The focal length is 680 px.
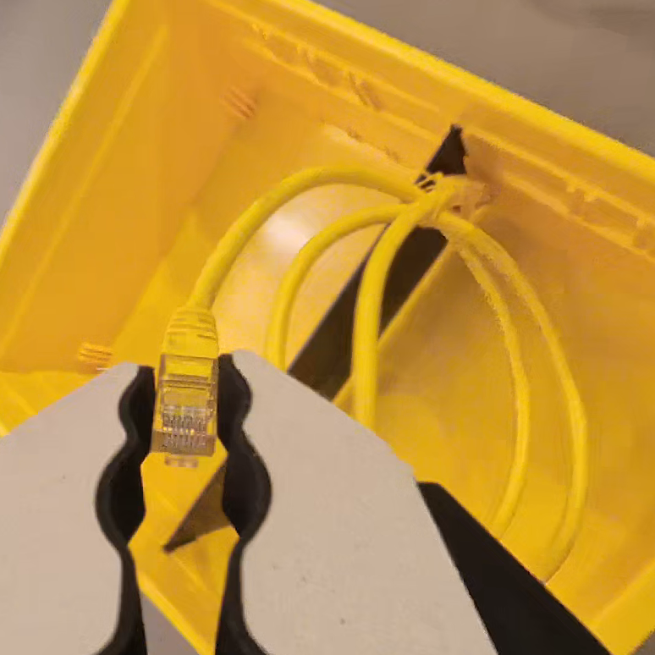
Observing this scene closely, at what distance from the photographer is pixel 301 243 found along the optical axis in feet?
1.145

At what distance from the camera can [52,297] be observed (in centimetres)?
33.2

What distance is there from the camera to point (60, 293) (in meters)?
0.333

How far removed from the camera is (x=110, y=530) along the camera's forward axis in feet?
0.267

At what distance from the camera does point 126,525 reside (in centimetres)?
9.6

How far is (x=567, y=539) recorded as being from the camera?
0.795 ft
